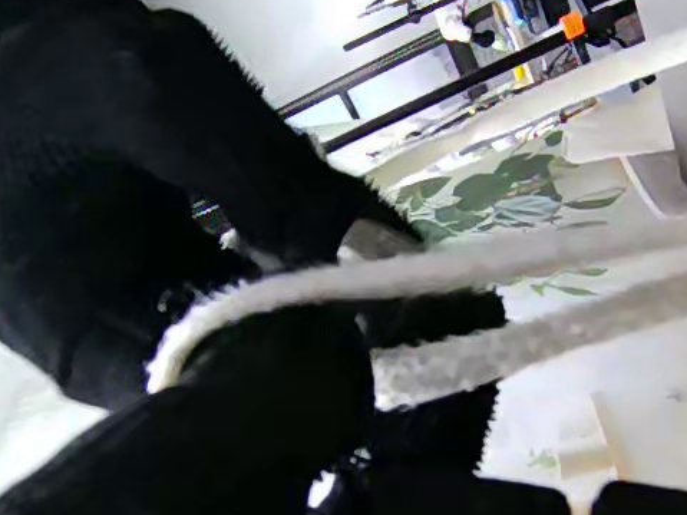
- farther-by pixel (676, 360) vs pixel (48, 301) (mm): 416
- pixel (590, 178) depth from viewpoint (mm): 863
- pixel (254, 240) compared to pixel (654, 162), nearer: pixel (254, 240)
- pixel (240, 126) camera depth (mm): 149
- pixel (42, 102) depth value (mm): 160
